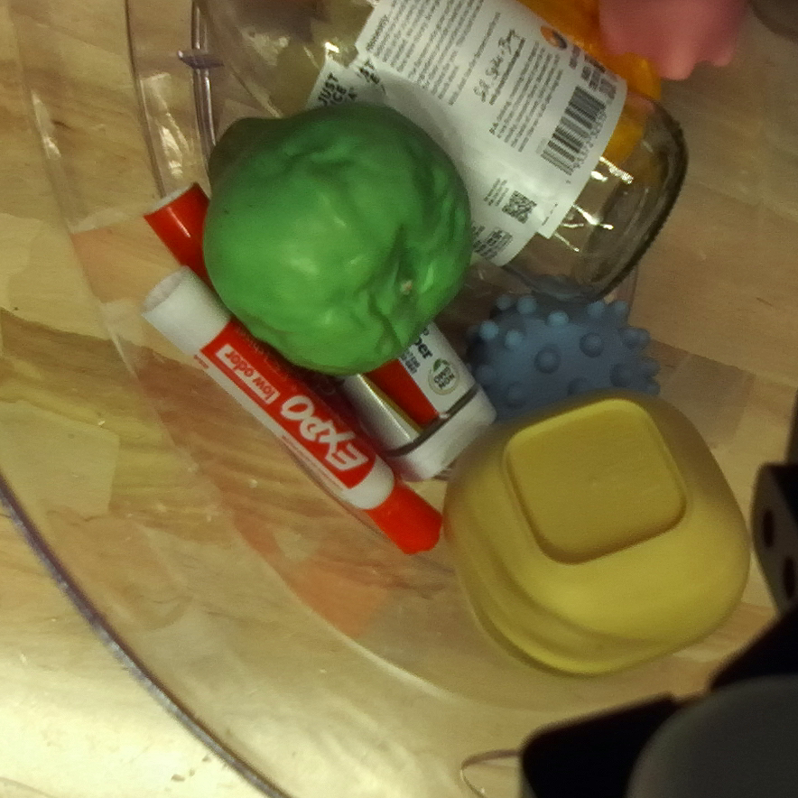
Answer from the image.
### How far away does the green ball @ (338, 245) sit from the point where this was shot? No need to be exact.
Estimated at 24 cm.

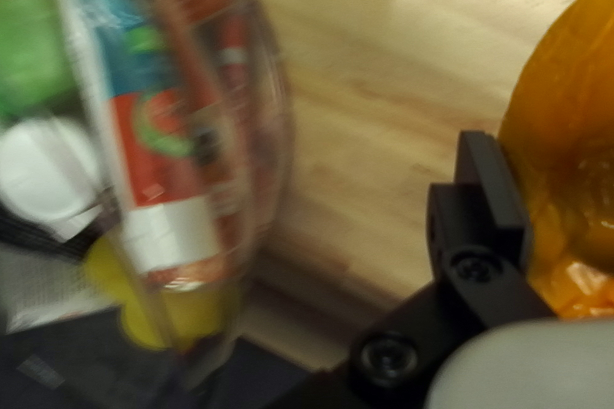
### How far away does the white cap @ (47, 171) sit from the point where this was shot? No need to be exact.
Estimated at 30 cm.

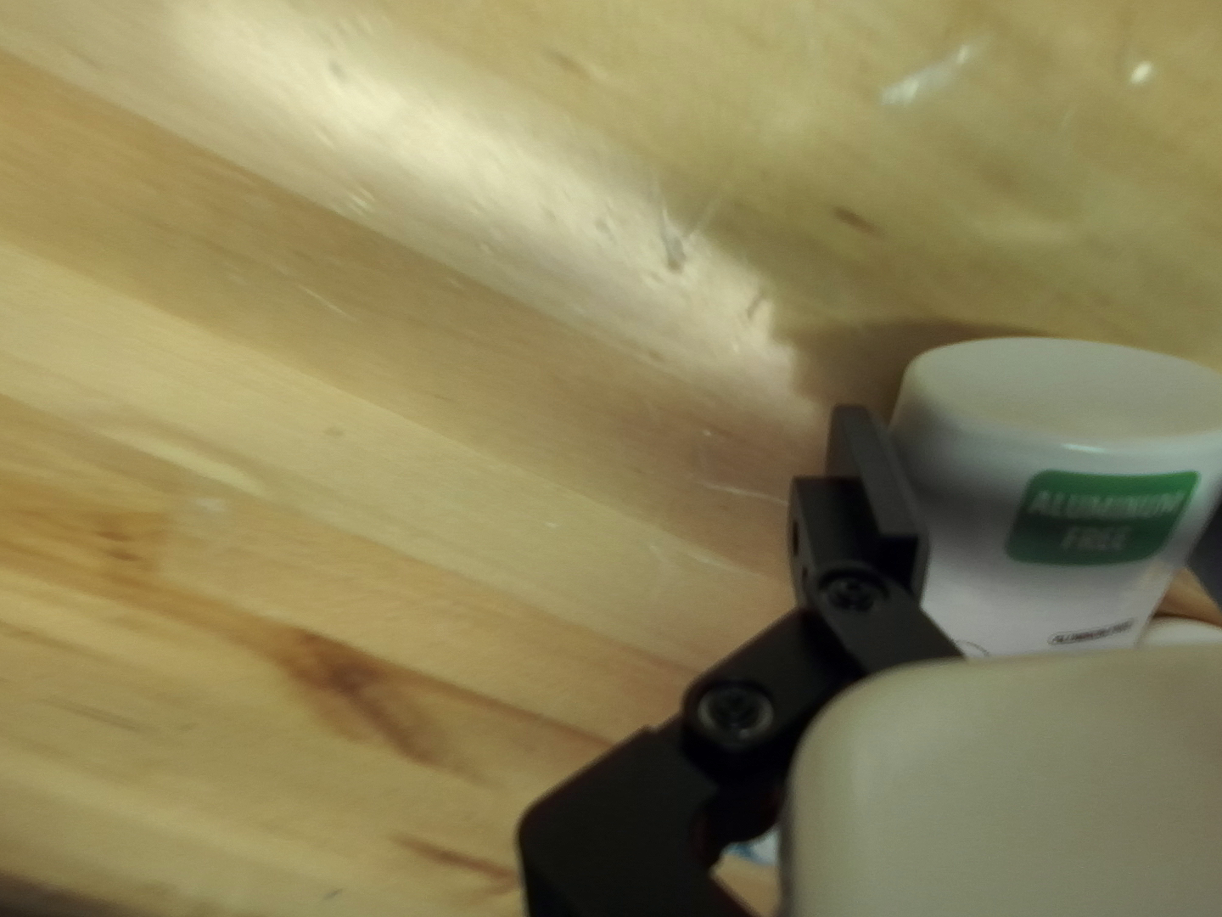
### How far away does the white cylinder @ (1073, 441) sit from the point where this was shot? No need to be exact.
Estimated at 13 cm.

